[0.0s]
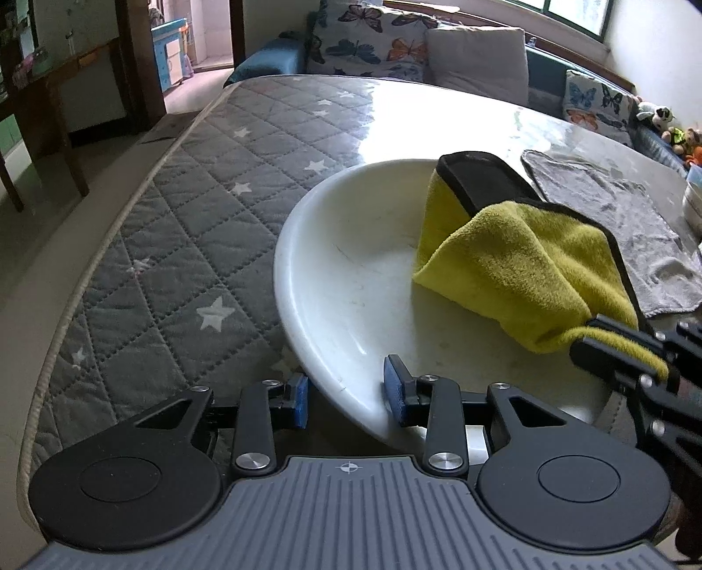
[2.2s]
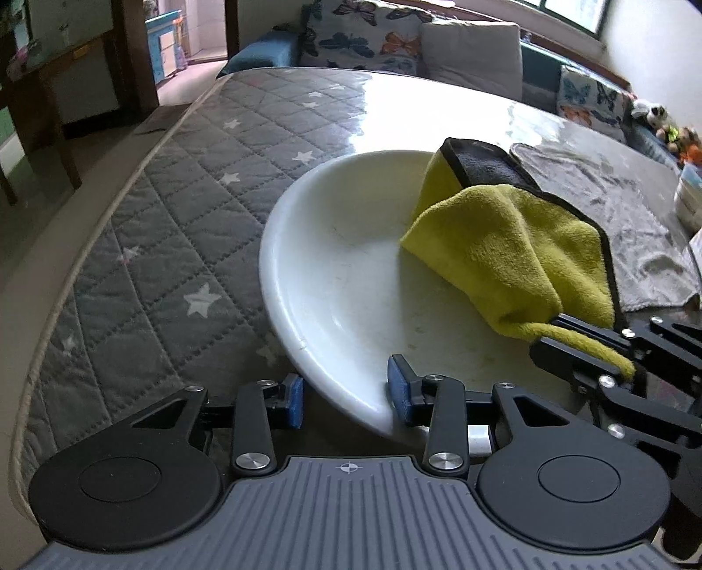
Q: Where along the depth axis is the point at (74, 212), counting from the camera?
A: approx. 1182 mm
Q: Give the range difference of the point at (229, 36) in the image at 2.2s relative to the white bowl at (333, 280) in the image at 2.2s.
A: approx. 1171 mm
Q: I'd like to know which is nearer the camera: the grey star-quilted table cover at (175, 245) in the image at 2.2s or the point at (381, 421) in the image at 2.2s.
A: the point at (381, 421) in the image at 2.2s
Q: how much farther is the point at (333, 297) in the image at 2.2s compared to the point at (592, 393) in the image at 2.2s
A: approx. 80 mm
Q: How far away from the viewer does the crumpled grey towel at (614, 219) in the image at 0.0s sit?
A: approx. 305 mm
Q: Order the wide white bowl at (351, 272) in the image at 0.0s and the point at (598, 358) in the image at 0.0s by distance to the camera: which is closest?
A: the point at (598, 358) in the image at 0.0s
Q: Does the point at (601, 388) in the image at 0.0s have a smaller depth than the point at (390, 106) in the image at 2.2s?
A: yep
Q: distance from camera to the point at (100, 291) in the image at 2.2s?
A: approx. 193 mm
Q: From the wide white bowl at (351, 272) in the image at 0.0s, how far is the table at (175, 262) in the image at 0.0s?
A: approx. 132 mm
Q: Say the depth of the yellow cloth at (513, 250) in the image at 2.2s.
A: approx. 168 mm
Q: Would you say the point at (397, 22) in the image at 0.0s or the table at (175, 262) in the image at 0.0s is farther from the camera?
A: the point at (397, 22) in the image at 0.0s
